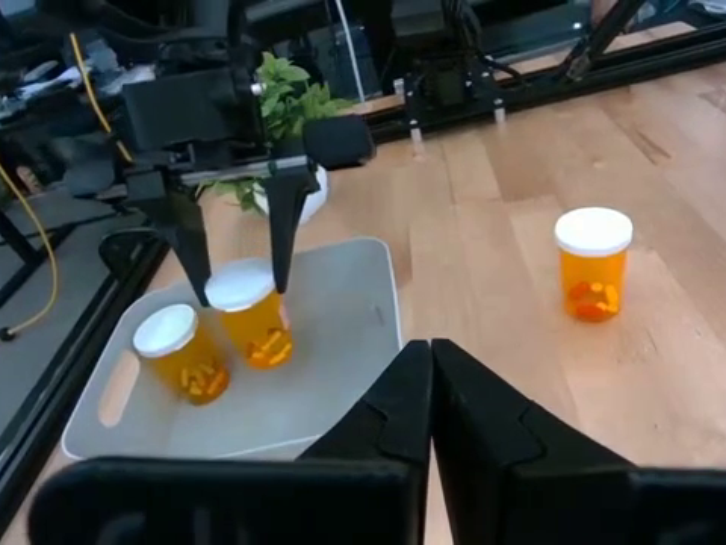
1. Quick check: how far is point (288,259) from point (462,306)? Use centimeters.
Approx. 14.0 cm.
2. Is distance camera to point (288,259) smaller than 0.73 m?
Yep.
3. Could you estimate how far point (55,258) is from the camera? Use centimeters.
Approx. 260.5 cm.
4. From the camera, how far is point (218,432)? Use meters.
Approx. 0.337 m.
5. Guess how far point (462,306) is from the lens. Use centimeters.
Approx. 37.2 cm.
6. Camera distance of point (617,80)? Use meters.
Approx. 0.587 m.
